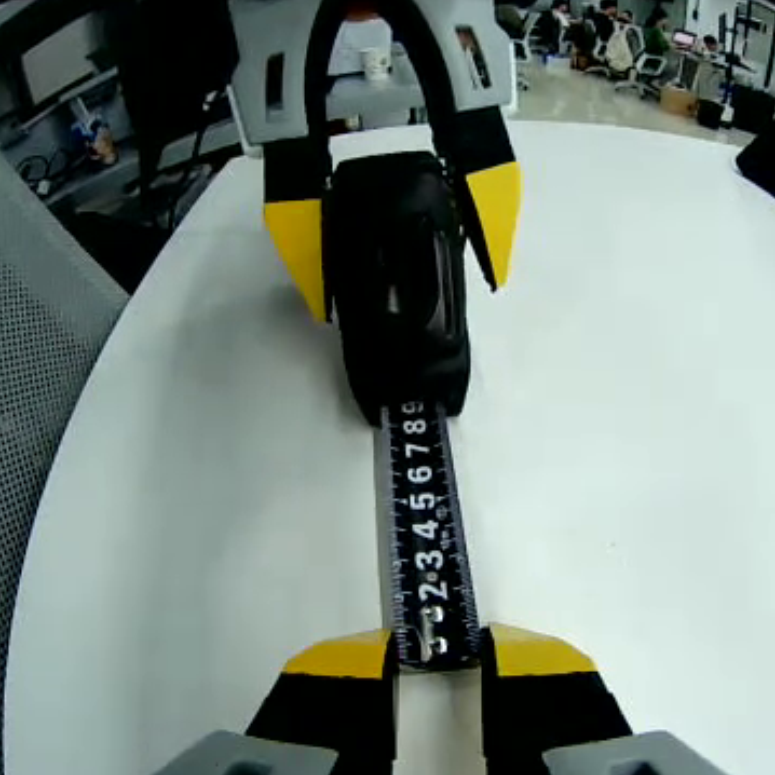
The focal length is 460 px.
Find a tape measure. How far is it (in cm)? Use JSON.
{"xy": [430, 566], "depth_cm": 13.1}
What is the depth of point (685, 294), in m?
0.222
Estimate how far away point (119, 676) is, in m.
0.113
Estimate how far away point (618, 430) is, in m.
0.168
